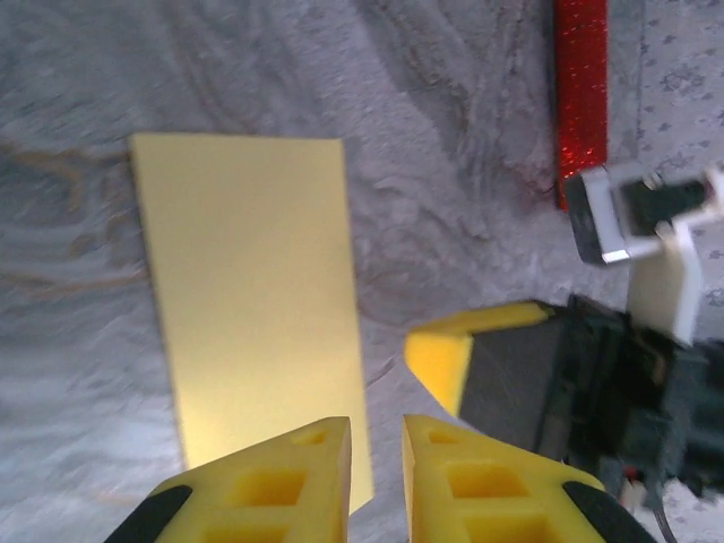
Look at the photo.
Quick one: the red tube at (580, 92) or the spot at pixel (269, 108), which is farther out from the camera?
The red tube at (580, 92).
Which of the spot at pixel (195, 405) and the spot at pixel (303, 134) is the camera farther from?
The spot at pixel (303, 134).
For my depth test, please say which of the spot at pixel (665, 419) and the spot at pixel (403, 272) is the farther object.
The spot at pixel (403, 272).
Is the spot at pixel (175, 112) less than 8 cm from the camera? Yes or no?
No.
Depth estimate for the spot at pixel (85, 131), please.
14.3 cm.
